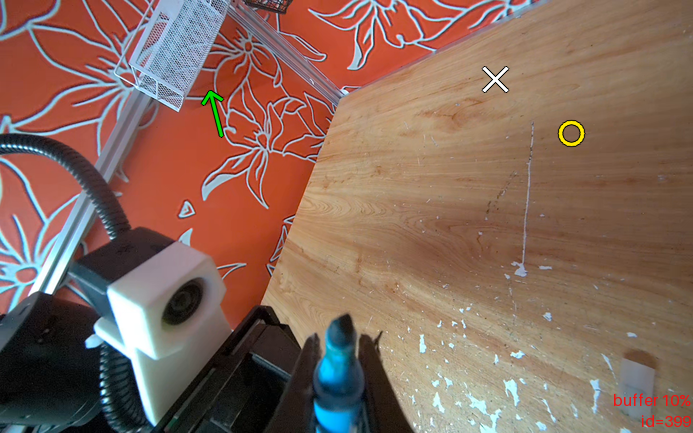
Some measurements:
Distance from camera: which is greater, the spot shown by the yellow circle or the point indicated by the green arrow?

the point indicated by the green arrow

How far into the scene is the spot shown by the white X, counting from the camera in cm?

approximately 36.4 centimeters

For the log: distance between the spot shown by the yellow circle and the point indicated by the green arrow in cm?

approximately 70.3 centimeters

